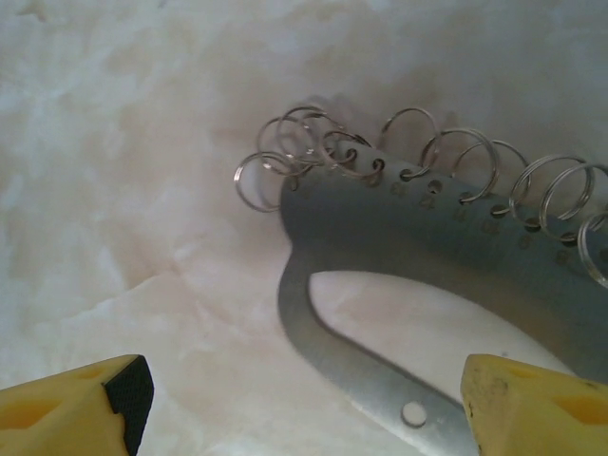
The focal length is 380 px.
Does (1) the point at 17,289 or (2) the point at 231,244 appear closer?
(2) the point at 231,244

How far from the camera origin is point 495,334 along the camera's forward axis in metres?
0.114

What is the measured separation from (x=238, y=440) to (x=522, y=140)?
0.485 feet

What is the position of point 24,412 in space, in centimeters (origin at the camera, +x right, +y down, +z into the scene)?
(-5.3, 3.5, 7.1)

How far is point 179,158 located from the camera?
16.5 centimetres

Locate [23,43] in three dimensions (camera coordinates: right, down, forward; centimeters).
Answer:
(-16.2, -10.9, 21.4)

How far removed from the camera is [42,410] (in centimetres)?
7.0

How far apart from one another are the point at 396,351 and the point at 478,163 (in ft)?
0.220

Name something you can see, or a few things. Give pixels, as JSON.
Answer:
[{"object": "keyring", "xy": [398, 237]}]

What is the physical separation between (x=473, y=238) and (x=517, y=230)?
0.49 inches

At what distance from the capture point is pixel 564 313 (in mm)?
107

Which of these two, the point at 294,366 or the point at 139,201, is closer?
the point at 294,366

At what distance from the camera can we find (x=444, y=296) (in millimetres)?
120

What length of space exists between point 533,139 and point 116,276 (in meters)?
0.178

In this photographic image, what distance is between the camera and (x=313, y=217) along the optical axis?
0.138 meters

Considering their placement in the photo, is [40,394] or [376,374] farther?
[376,374]

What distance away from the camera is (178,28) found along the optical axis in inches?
6.69

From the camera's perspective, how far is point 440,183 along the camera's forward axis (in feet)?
0.396
